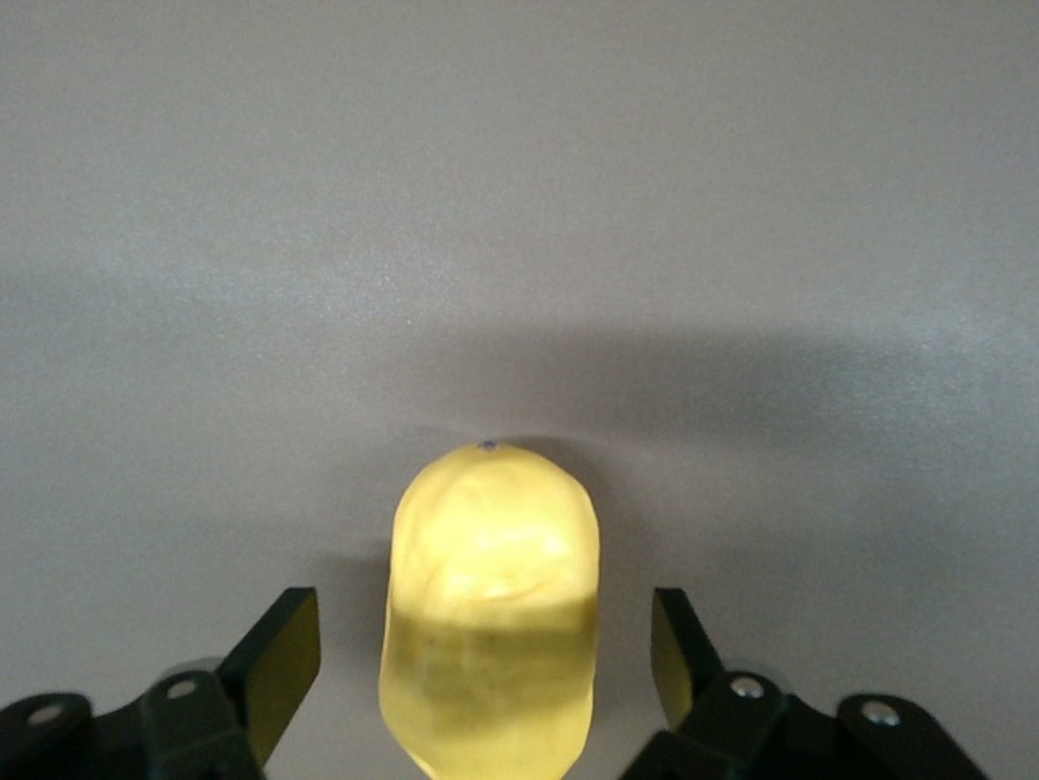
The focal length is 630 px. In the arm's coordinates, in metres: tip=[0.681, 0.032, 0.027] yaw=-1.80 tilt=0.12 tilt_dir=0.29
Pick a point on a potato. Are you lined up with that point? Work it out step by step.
Potato: at (491, 600)
Going straight down, the gripper lands at: (484, 635)
Offset right in the image ≈ 0.006 m
Offset up in the image ≈ 0.020 m
Image right, in the arm's axes = (cos(yaw), sin(yaw)) = (cos(-1.80), sin(-1.80)) = (-0.227, -0.974)
Image up, in the arm's axes = (-sin(yaw), cos(yaw)) = (0.974, -0.227)
Move = offset right · image right + offset up · image up = 0.006 · (-0.227, -0.974) + 0.020 · (0.974, -0.227) = (0.018, -0.010) m
Goal = tip + move = (0.681, 0.032) + (0.018, -0.010) = (0.699, 0.022) m
Distance to move = √(0.018² + (-0.010)²) = 0.021 m
Lined up (within 0.02 m)? 0.021 ≥ 0.02, so no
